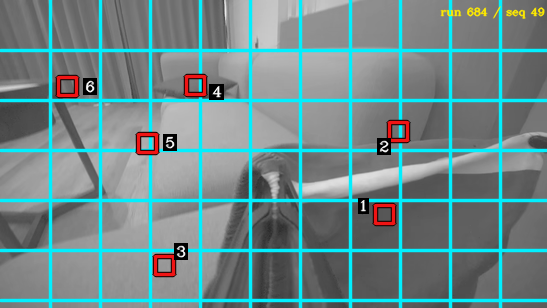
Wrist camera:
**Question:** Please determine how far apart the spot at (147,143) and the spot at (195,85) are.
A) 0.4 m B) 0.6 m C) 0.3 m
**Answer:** B

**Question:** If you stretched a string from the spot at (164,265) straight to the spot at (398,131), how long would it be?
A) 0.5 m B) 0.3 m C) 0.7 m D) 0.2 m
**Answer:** C

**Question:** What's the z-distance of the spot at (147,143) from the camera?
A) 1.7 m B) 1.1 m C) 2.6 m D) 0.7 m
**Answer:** A

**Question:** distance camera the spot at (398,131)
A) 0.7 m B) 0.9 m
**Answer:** A

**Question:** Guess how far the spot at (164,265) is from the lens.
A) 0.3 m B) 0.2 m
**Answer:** A

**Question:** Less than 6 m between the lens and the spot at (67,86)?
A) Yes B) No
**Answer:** A

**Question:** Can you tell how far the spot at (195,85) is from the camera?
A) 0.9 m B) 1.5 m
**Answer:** B

